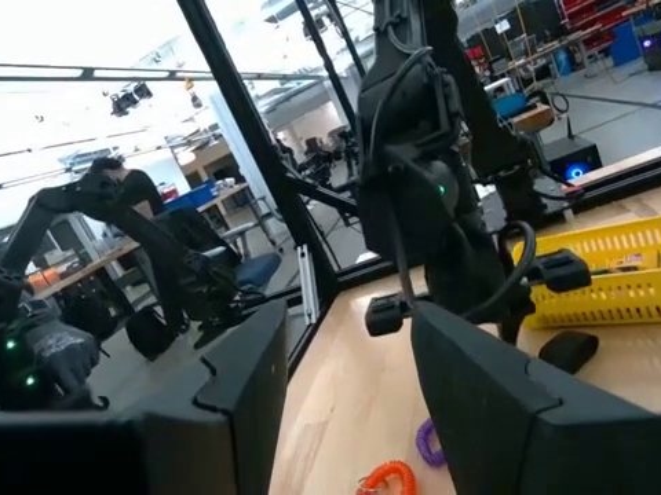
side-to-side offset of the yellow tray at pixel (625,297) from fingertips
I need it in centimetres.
Approximately 26.0 cm right.
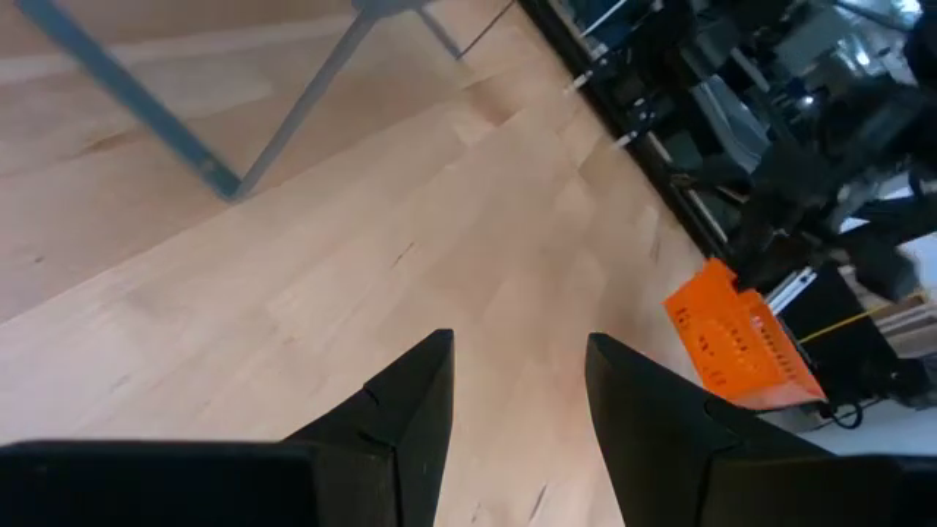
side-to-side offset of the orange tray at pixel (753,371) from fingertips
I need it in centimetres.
Approximately 23.5 cm right.
